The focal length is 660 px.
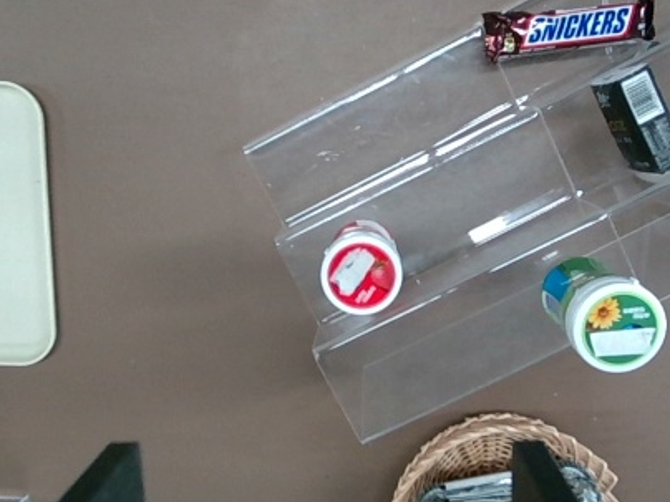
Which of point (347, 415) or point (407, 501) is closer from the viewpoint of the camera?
point (347, 415)

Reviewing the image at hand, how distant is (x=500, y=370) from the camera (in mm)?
519

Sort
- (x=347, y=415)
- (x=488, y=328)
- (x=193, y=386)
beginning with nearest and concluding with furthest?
(x=347, y=415) → (x=488, y=328) → (x=193, y=386)

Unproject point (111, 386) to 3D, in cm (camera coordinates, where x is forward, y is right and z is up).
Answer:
(63.3, -20.6, -12.6)

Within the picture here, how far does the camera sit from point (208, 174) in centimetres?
58.3

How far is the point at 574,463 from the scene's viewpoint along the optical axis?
56.7 cm

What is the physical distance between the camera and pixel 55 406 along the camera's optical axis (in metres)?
0.643

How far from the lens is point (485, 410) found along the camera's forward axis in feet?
2.011

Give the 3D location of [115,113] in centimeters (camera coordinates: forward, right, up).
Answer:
(57.9, -19.0, 12.0)

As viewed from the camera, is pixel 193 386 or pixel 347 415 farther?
pixel 193 386

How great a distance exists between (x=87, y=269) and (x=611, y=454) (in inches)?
20.12

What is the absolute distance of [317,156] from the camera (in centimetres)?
56.8

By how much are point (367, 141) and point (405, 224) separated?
0.260 feet

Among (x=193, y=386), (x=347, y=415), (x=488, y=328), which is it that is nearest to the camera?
(x=347, y=415)

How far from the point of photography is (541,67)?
54.0 centimetres

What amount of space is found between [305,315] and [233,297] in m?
0.068

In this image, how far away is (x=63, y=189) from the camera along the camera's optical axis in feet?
1.960

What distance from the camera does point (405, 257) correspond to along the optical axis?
0.576 m

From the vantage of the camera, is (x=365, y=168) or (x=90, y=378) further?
(x=90, y=378)

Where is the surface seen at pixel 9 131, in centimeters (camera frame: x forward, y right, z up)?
(59.0, -28.2, 10.5)

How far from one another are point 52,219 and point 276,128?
0.714 feet

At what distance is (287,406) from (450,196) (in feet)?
0.811

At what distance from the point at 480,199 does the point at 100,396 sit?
39.5 cm
